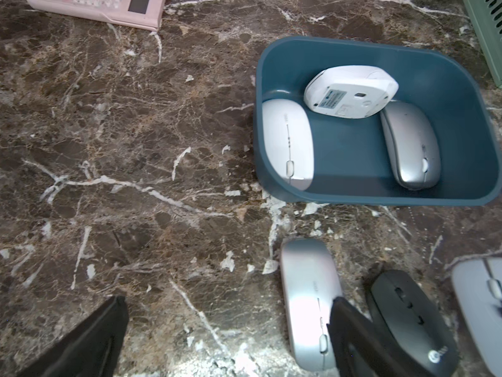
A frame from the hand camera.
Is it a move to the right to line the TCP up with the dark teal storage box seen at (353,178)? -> Yes.
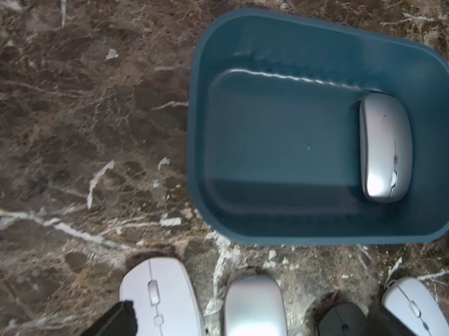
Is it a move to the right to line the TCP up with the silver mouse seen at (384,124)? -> Yes.
